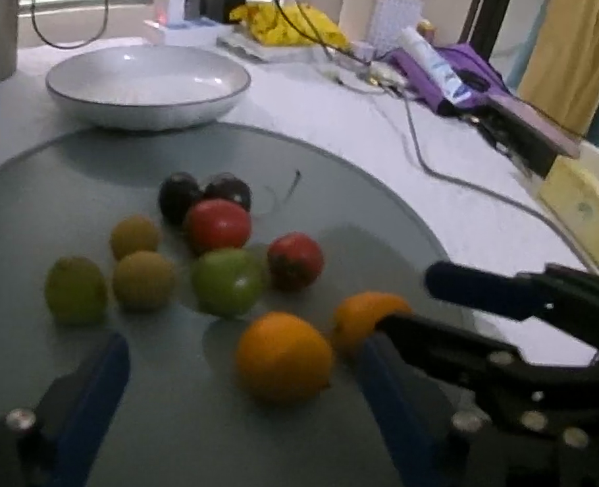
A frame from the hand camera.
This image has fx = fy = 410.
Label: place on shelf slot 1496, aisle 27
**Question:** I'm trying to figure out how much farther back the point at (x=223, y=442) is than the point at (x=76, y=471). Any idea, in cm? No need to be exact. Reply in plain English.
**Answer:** Depth difference is 7cm.

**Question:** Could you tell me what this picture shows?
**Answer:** A gripper reaches toward a group of small, colourful fruit-like items on a round grey surface, with a shallow white dish and some clutter on a white table behind.

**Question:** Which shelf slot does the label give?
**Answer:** The label gives shelf slot 1496.

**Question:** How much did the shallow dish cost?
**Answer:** I can't tell its price from a photo.

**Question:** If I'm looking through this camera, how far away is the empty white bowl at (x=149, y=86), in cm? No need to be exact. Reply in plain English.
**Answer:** Its depth is about 34cm.

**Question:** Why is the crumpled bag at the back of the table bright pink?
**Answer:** The crumpled bag at the back is actually yellow, not pink.

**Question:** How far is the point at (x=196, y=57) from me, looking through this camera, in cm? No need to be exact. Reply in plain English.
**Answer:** It's about 37cm away.

